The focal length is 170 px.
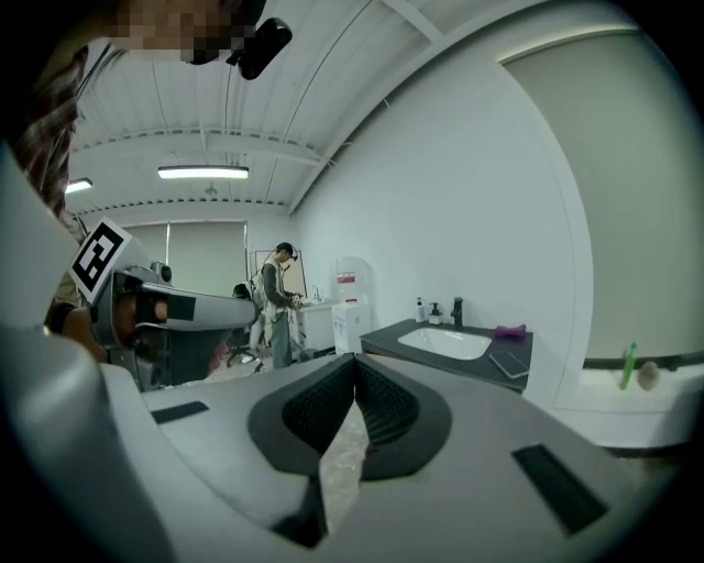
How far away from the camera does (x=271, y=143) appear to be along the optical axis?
66.76 inches

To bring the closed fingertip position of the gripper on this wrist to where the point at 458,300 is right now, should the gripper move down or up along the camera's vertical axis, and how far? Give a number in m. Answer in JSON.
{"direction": "down", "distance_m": 0.086}

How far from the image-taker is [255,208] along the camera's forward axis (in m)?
3.51

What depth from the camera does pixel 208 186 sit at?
218.4 cm

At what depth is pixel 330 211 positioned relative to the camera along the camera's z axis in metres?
2.26

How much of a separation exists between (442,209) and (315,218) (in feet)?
7.38

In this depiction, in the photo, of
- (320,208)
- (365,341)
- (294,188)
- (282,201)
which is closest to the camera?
(365,341)

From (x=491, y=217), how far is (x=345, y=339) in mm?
1469

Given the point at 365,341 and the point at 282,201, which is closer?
the point at 365,341

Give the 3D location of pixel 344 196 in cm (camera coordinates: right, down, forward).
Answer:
(-8.6, -98.7, 192.2)

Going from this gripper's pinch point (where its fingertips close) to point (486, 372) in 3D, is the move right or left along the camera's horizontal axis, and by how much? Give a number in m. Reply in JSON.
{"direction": "right", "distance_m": 0.466}

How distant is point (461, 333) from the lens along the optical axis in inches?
31.48

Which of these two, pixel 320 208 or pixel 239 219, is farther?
pixel 239 219

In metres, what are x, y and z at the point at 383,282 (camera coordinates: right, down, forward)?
(0.286, 0.051, 1.486)

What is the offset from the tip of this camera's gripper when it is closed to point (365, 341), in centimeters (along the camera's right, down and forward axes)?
(8.8, 32.5, 81.6)

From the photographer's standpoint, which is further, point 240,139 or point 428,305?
point 240,139

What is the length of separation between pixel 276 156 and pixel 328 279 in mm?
1881

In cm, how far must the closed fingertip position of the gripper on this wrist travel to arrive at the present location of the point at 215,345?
12.9

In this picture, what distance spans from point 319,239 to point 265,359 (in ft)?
6.86

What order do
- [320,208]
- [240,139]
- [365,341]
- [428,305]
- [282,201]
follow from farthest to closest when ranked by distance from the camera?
[282,201] → [320,208] → [240,139] → [428,305] → [365,341]

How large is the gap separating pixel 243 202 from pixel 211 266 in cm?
164.9

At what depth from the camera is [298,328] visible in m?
2.31

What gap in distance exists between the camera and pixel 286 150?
1.82 m

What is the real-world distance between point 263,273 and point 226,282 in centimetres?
243.0

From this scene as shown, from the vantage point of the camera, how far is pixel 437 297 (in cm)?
105.2

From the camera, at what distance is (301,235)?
3436 mm

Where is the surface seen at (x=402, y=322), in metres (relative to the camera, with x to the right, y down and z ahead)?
(0.372, 0.344, 1.177)
